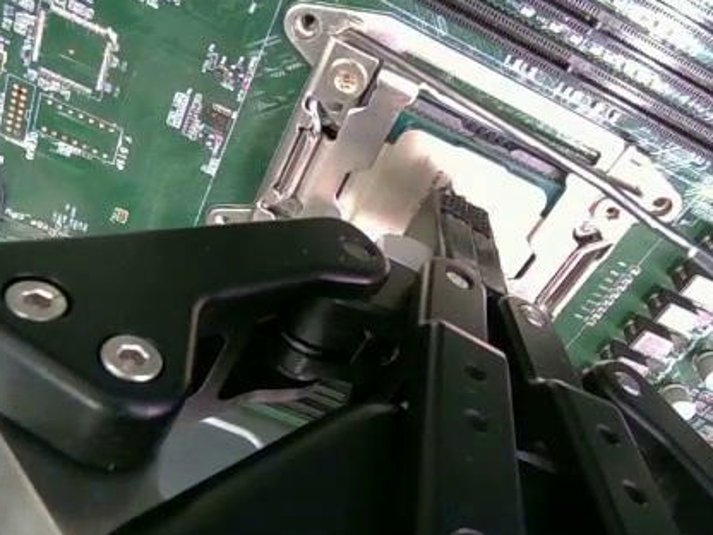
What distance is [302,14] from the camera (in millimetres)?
146

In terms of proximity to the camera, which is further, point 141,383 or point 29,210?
point 29,210

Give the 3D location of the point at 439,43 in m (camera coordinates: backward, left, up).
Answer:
(-0.144, -0.018, 0.047)

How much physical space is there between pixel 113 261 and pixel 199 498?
0.111 feet

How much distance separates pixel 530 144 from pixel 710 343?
0.270 ft

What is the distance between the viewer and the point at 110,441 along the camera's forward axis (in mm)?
71

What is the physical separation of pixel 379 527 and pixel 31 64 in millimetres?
137

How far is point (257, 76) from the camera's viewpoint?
154mm

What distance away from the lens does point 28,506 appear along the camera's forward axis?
2.74 inches

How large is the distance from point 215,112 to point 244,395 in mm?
79

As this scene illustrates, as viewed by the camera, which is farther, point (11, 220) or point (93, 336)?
point (11, 220)

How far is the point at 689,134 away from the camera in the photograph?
148mm

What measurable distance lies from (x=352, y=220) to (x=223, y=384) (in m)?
0.069

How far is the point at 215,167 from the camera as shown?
16.8 cm

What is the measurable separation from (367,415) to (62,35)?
0.384 ft

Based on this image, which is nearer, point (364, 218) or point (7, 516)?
point (7, 516)

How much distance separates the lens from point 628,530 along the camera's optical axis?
0.074 metres

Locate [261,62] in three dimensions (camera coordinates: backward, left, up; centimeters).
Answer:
(-15.2, 2.1, 4.5)

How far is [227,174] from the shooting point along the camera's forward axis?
0.168 metres

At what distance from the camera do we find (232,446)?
21.1cm

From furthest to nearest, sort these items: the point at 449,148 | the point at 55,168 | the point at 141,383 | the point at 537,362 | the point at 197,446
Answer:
the point at 197,446 > the point at 55,168 > the point at 449,148 > the point at 537,362 > the point at 141,383

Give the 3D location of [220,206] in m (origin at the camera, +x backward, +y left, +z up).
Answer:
(-0.174, 0.034, 0.015)

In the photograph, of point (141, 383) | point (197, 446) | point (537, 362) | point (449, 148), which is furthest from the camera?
point (197, 446)
